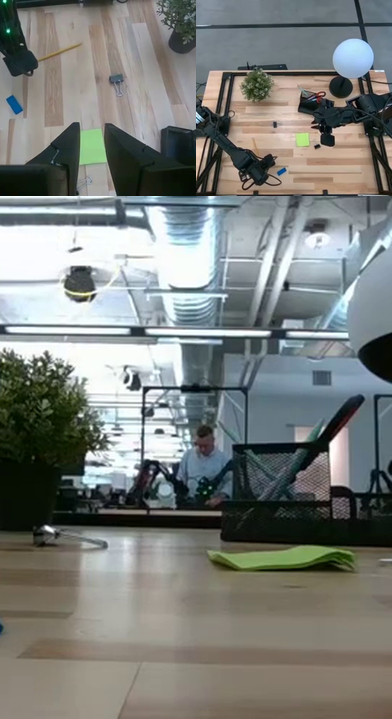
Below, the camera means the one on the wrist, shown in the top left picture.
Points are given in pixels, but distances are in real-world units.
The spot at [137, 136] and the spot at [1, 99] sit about 35 cm from each other.
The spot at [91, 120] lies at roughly 43 cm from the camera.
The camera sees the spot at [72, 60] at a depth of 49 cm.
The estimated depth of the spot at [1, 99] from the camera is 43 cm.
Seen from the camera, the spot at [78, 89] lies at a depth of 46 cm.
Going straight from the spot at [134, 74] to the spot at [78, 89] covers 16 cm.
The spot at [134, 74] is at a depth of 49 cm.
